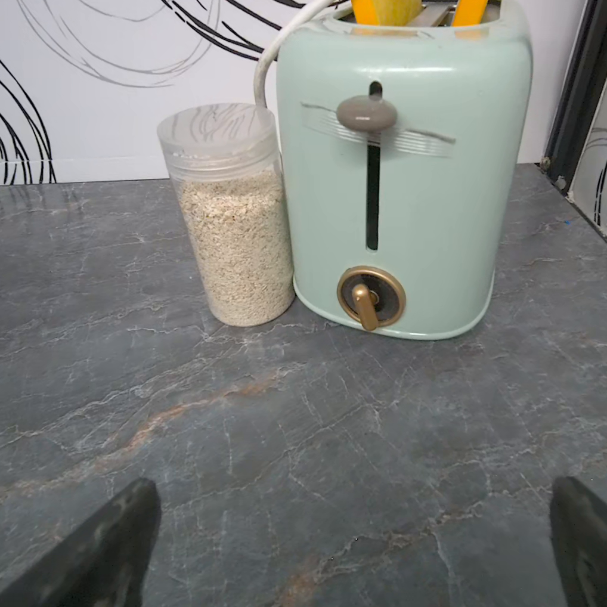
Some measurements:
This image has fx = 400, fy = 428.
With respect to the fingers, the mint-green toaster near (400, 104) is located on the right.
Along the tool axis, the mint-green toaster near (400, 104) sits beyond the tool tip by 114 millimetres.
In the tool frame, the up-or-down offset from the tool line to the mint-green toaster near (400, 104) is 69 millimetres up.
